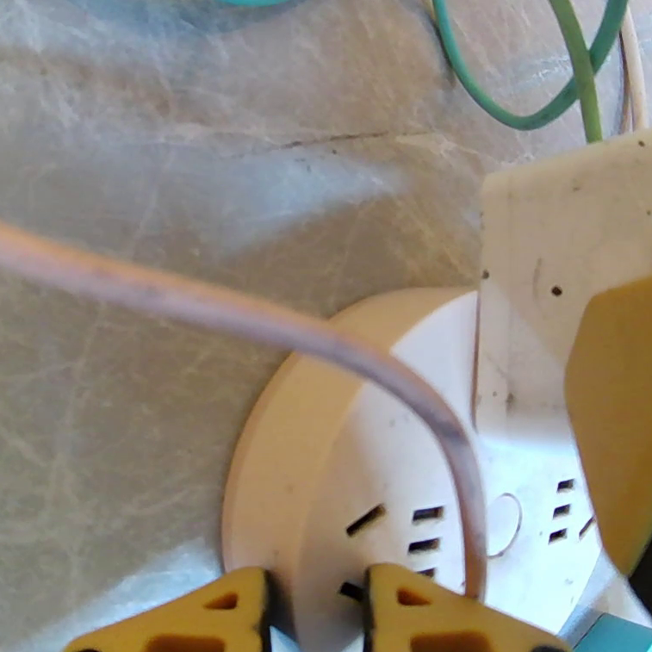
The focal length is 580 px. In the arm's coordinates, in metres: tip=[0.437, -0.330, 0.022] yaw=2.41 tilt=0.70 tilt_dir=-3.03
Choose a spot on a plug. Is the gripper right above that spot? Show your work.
Plug: pixel (618, 238)
Going straight down, the gripper lands at: (269, 560)
Offset right in the image ≈ 0.035 m
Offset up in the image ≈ 0.053 m
Image right, in the arm's axes = (cos(yaw), sin(yaw)) = (cos(2.41), sin(2.41)) = (-0.744, 0.668)
Image up, in the arm's axes = (-sin(yaw), cos(yaw)) = (-0.668, -0.744)
Move = offset right × image right + offset up × image up = 0.035 × (-0.744, 0.668) + 0.053 × (-0.668, -0.744) = (-0.061, -0.016) m
Target = tip + move = (0.437, -0.330) + (-0.061, -0.016) = (0.376, -0.346) m
Length of the move = √((-0.061)² + (-0.016)²) = 0.063 m
Lined up (within 0.02 m)? 0.063 ≥ 0.02, so no
